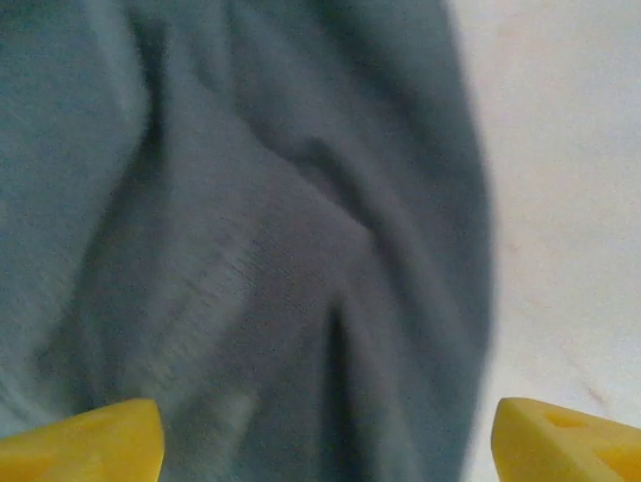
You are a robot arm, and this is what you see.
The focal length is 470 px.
Between the point at 316,84 and the point at 462,72, the greater distance from the camera belongs to the point at 462,72.
The z-distance from the camera to the point at 551,223 is 17.5 centimeters.
The distance separating the point at 50,437 and the point at 442,328 is roughly 11.3 centimeters.
Of the point at 449,240 and the point at 50,437, the more remote from the camera is the point at 449,240.
Of the point at 591,97 and the point at 442,328, the lower depth value goes to the point at 442,328.
From the point at 551,223 to the point at 462,72 it is 6.6 centimeters.
The point at 449,240 and the point at 316,84 are 6.7 centimeters apart.
